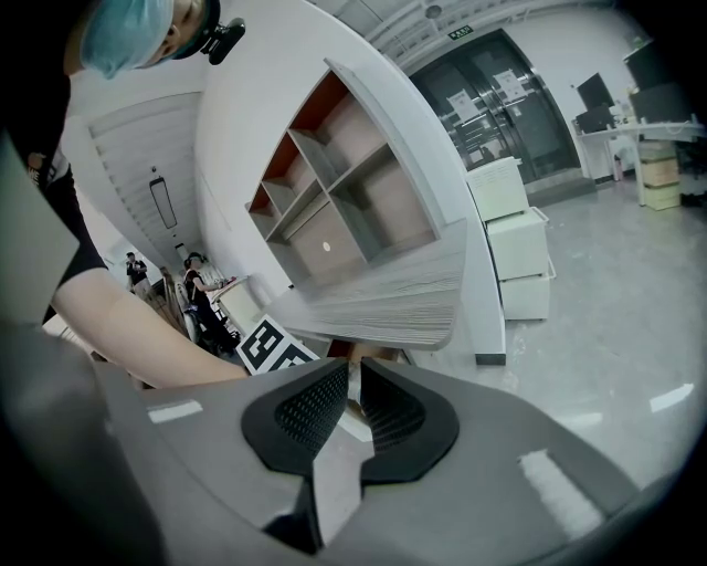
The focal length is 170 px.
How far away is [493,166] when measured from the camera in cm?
52.9

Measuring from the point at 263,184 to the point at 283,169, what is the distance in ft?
0.371

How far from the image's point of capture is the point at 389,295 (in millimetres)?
264

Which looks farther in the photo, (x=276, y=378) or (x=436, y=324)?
(x=436, y=324)

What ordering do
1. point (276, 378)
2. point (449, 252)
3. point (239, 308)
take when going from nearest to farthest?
point (276, 378), point (449, 252), point (239, 308)

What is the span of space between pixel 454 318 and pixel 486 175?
2.702 feet

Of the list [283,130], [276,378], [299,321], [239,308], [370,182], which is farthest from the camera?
[239,308]

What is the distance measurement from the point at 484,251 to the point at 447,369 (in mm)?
358

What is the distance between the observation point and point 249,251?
1.503 meters

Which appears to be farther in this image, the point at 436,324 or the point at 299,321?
the point at 299,321

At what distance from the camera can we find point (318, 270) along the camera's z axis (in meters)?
0.977

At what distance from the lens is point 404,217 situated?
0.526 m

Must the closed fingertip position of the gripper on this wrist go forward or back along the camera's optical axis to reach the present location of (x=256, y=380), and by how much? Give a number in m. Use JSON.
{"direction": "back", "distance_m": 0.038}

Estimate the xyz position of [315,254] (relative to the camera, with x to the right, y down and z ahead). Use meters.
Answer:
(-0.219, -0.124, 0.909)

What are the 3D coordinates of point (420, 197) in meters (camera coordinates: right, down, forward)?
(0.153, -0.187, 0.354)

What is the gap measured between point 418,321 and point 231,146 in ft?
4.962

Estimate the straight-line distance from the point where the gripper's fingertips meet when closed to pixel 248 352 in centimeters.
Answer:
14.6

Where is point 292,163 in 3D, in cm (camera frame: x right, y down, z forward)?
(-28.4, -51.6, 64.3)

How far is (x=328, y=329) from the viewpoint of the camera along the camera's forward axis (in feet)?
0.870

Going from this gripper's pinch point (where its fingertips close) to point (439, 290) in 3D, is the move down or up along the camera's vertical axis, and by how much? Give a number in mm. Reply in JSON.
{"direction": "up", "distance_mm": 36}

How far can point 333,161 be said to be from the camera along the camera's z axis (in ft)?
1.774

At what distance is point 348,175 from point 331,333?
1.372ft

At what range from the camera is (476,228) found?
0.413 meters

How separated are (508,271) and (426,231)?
524mm

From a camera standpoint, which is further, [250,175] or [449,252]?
[250,175]

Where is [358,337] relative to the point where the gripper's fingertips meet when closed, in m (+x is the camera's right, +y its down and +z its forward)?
(0.012, 0.024, 0.098)

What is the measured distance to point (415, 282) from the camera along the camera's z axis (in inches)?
10.08
